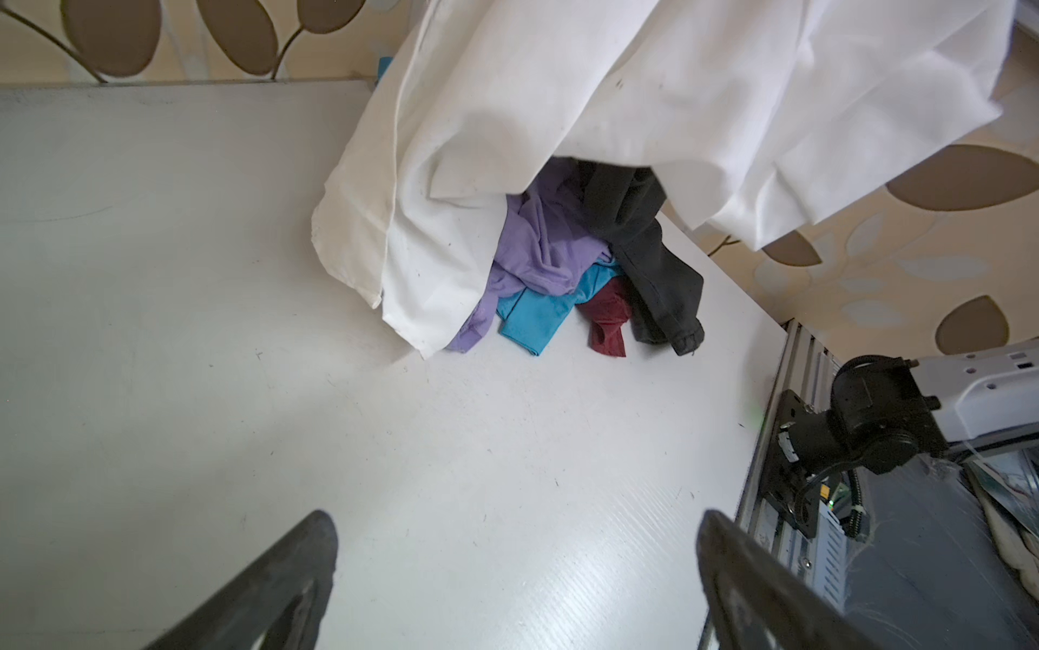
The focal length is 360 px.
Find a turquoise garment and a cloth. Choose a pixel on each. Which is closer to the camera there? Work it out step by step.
Turquoise garment: at (532, 312), depth ≈ 39.7 cm
Cloth: at (607, 310), depth ≈ 44.3 cm
Depths: 39.7 < 44.3
Answer: turquoise garment
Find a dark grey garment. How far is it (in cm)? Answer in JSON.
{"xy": [665, 274], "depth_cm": 45.2}
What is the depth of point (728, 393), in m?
0.480
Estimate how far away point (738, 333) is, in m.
0.571
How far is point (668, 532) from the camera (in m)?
0.335
